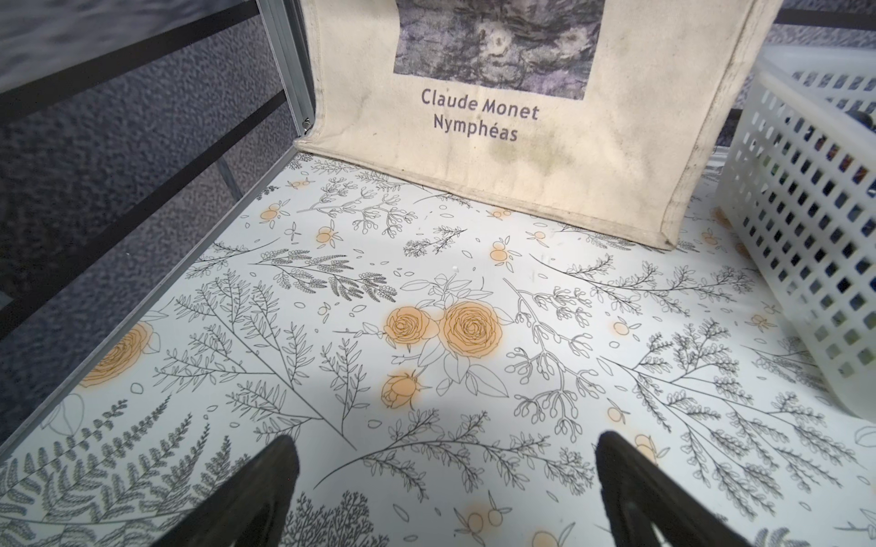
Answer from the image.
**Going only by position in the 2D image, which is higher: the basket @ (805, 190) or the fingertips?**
the basket @ (805, 190)

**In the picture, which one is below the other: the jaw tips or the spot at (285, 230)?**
the jaw tips

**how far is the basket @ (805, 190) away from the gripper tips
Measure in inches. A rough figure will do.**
10

